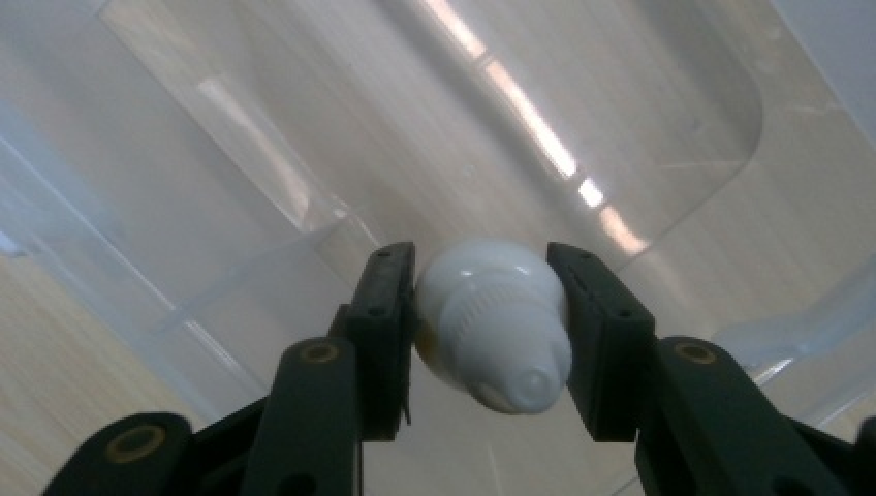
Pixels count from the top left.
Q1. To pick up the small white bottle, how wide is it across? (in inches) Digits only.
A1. 1.1

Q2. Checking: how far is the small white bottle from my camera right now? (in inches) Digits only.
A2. 2.9

